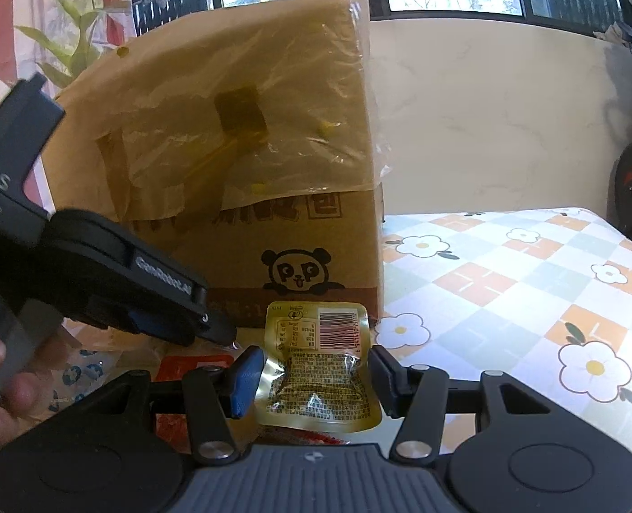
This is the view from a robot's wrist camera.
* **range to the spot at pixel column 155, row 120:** 19 centimeters
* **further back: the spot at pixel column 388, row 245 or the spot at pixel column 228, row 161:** the spot at pixel column 388, row 245
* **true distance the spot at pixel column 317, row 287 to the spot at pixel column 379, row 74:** 126 centimeters
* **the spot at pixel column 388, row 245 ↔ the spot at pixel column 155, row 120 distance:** 25 centimeters
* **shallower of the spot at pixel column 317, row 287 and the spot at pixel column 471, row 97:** the spot at pixel column 317, row 287
